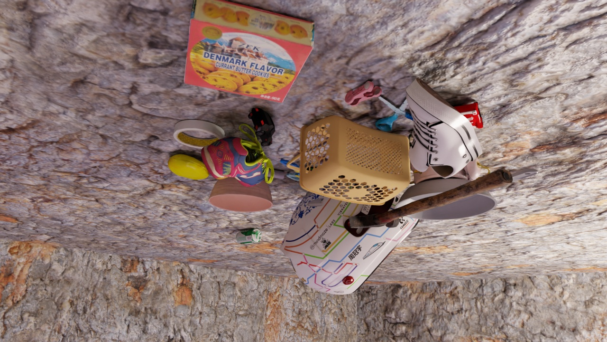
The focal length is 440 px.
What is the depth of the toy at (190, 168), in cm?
96.1
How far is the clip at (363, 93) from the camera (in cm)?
65.1
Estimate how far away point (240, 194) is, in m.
1.007
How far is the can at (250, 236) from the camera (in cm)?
164.4
